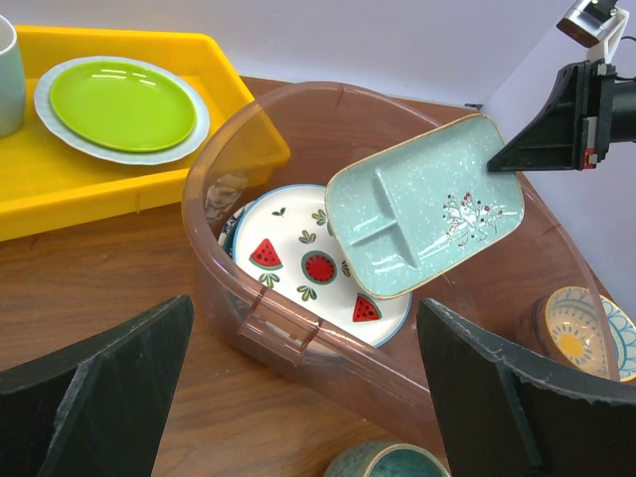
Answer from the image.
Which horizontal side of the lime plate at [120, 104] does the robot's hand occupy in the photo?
right
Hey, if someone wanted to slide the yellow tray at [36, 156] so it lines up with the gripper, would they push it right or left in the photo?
right
